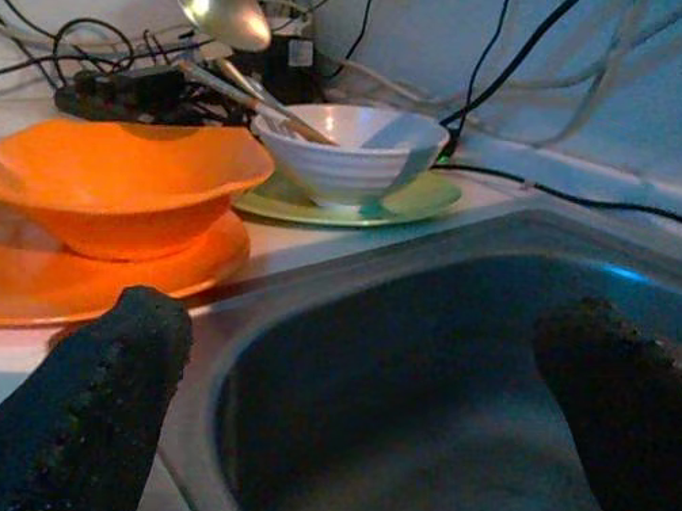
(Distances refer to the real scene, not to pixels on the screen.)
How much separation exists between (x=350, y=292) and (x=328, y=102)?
19.07 inches

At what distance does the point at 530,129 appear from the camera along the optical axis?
553 millimetres

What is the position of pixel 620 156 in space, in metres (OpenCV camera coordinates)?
(0.250, -0.089, 0.490)

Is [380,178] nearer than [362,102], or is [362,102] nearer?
[380,178]

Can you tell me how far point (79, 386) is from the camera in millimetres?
64

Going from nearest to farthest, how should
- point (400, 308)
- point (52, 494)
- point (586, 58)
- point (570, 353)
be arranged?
point (52, 494)
point (570, 353)
point (400, 308)
point (586, 58)

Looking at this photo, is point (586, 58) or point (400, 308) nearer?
point (400, 308)

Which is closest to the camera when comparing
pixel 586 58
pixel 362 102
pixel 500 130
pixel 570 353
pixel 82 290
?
pixel 570 353

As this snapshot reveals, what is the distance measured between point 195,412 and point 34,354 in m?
0.090

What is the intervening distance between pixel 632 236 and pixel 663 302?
0.083m

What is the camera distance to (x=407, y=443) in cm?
42.0

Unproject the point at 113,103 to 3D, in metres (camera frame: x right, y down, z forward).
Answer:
(-0.269, -0.180, 0.636)

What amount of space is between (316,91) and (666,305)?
54.6 centimetres

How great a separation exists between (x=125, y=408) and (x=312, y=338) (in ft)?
0.849

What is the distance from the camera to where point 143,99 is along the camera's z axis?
0.601m

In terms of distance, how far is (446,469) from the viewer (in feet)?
1.388

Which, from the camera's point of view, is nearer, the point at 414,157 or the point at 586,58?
the point at 414,157

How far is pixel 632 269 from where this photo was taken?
0.402 metres

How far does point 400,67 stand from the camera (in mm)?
667

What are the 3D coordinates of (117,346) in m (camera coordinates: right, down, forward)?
(-0.031, 0.012, 0.073)

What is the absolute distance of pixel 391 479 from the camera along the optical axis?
1.324ft

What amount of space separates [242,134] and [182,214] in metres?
0.124

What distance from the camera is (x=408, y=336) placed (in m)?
0.390
